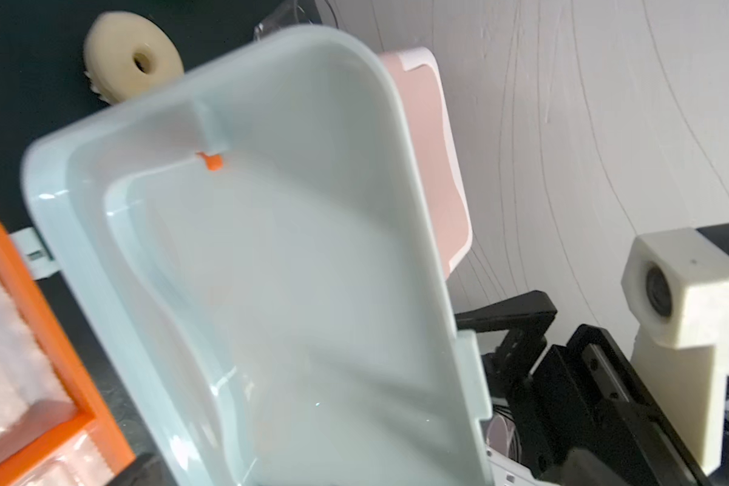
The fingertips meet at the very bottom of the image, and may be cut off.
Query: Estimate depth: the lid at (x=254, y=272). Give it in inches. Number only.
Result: 6.7
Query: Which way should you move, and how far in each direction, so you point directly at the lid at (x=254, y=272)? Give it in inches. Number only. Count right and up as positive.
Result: (-1.8, 0.1)
